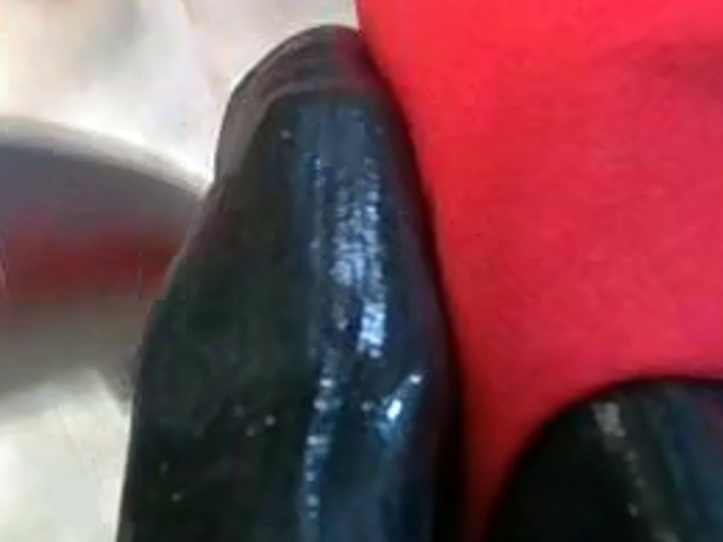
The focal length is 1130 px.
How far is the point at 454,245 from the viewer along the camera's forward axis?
61 mm

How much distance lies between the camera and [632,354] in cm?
5.6

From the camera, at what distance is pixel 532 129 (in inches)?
2.26

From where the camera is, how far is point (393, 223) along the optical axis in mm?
65

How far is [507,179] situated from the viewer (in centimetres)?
5.8

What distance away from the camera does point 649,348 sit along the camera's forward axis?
5.6 centimetres

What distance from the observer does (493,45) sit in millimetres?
59

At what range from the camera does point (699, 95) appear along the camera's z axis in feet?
0.183

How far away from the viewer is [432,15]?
0.063 m
